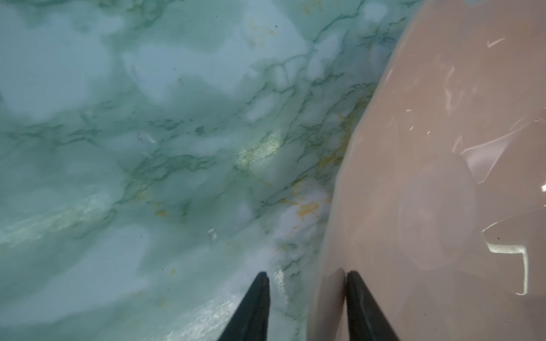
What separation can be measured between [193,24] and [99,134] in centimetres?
6.1

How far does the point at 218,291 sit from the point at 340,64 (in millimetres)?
135

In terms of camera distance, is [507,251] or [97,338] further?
[507,251]

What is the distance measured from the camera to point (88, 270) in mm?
116

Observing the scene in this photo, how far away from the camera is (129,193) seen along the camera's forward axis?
0.115 metres

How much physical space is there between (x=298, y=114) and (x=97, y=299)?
0.123m

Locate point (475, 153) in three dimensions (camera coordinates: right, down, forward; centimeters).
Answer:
(13.9, -1.1, 13.9)

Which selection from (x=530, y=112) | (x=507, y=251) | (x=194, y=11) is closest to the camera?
(x=194, y=11)

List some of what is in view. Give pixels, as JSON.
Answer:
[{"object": "peach scalloped bowl", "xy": [457, 132]}]

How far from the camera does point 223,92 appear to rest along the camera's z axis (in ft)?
0.381

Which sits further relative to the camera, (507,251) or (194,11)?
(507,251)

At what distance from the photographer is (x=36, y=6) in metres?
0.099

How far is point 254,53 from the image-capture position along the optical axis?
116mm

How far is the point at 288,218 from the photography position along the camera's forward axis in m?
0.132

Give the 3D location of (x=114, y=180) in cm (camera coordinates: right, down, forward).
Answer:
(-6.9, 0.3, 11.3)

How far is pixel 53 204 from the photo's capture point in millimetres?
110

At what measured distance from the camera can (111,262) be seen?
11.7cm

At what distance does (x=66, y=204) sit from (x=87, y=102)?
0.041 metres
